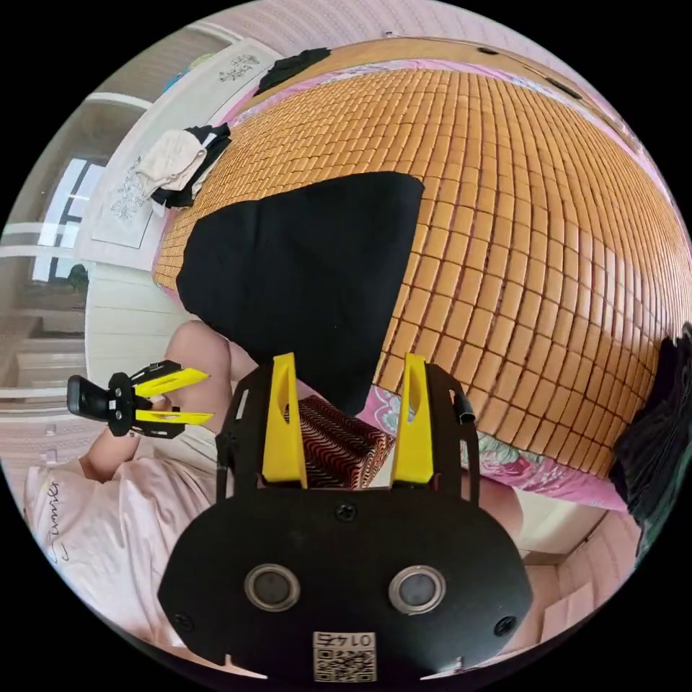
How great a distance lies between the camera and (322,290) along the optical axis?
21.4 cm

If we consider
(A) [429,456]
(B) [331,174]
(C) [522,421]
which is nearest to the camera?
(A) [429,456]

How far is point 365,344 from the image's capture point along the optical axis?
0.195 m

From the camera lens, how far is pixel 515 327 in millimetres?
145

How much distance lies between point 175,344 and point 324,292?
0.402 metres

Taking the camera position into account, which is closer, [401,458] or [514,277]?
[401,458]

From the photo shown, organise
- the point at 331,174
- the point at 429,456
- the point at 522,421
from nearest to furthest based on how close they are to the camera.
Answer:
1. the point at 429,456
2. the point at 522,421
3. the point at 331,174

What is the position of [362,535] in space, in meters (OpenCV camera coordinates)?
(0.004, 0.045, 0.039)

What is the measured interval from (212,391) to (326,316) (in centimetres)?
32.3

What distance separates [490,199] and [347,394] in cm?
26.3

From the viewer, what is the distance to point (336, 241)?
0.205 m

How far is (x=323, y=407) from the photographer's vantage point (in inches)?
22.53

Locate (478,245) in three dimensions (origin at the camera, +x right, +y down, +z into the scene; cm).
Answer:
(12.7, -10.4, 15.6)

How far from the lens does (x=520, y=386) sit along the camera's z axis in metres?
0.142

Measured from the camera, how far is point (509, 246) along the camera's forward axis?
143mm

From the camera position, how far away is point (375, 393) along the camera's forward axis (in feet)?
0.673

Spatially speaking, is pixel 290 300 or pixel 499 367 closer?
pixel 499 367

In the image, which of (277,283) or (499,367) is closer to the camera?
(499,367)

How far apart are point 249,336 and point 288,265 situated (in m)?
0.114

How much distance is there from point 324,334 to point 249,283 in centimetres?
15.4

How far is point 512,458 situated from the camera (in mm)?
145

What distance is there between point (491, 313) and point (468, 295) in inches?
1.08

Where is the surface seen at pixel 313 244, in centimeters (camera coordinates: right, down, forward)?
(-3.9, -12.7, 21.7)
